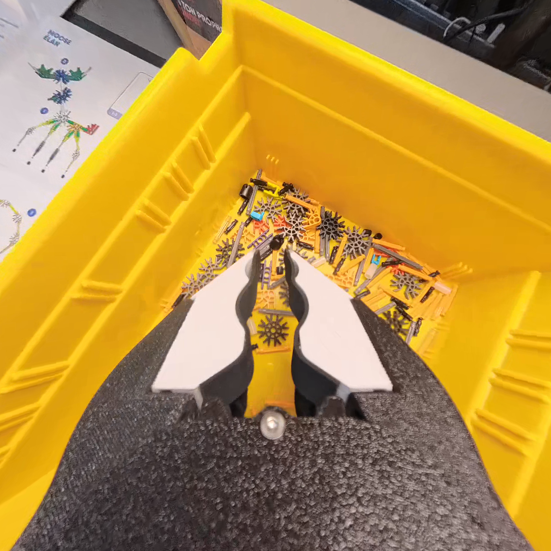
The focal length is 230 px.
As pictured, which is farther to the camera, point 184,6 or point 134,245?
point 184,6

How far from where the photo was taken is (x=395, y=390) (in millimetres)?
63

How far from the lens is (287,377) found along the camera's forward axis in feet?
0.543

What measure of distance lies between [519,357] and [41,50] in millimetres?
426

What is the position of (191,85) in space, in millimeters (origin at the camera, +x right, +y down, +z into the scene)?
(-37, -84, 102)

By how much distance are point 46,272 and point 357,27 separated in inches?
12.35

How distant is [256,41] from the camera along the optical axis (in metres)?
0.106

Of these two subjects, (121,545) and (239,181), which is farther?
(239,181)

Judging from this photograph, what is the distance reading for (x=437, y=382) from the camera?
65mm

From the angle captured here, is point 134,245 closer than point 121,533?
No

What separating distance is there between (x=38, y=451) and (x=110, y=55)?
0.313 meters

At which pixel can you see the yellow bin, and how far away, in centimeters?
(358, 125), 11.6 centimeters

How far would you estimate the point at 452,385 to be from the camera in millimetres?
138

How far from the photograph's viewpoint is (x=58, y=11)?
0.216 meters

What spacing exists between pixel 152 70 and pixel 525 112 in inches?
13.23

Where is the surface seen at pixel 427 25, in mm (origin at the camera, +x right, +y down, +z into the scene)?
(705, -1160, 1072)

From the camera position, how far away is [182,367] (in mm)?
68

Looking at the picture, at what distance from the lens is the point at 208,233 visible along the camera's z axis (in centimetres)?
17.5
